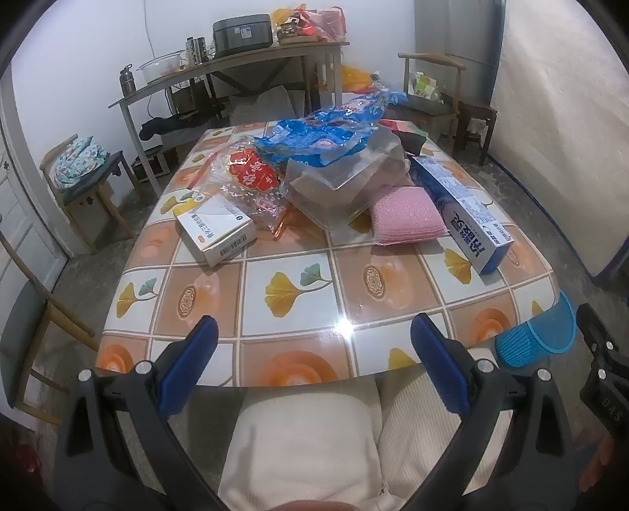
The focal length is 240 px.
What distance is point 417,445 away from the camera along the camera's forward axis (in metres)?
0.15

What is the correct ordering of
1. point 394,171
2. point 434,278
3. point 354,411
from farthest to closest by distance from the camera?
point 394,171
point 434,278
point 354,411

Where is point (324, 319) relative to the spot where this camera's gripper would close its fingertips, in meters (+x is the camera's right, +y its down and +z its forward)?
(0.008, 0.026, 0.082)

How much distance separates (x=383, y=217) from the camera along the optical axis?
0.26 meters

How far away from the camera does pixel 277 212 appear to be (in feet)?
0.95

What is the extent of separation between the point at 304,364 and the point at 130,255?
0.29 m

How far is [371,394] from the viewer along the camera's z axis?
21.8 centimetres

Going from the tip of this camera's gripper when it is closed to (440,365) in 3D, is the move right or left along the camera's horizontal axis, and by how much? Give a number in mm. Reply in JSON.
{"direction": "right", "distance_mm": 47}

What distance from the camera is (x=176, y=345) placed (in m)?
0.08

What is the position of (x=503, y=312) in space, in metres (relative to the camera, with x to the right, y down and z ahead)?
(0.203, 0.065, 0.197)

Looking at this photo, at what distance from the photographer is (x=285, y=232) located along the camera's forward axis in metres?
0.29

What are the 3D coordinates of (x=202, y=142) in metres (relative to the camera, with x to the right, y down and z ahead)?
(-0.322, -0.312, 0.584)

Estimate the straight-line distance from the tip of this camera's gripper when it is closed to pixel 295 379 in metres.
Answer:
0.09

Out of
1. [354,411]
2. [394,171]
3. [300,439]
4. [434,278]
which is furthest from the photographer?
[394,171]

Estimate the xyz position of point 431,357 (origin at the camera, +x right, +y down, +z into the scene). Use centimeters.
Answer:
(4.6, 4.2, 8.2)

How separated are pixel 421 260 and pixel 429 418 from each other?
0.17 metres

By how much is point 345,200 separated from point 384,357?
16.7 cm

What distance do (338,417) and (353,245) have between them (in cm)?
18.1

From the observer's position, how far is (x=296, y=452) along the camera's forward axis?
0.478 ft

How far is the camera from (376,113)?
249 millimetres

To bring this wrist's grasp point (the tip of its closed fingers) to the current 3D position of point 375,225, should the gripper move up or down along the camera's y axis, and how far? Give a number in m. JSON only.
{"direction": "up", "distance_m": 0.064}

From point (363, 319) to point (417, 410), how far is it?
107 mm

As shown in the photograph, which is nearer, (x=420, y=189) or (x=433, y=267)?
(x=433, y=267)

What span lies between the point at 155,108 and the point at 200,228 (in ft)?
5.61

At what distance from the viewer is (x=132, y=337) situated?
0.19 metres

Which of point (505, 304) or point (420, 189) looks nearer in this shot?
point (505, 304)

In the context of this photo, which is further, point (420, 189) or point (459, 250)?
point (420, 189)
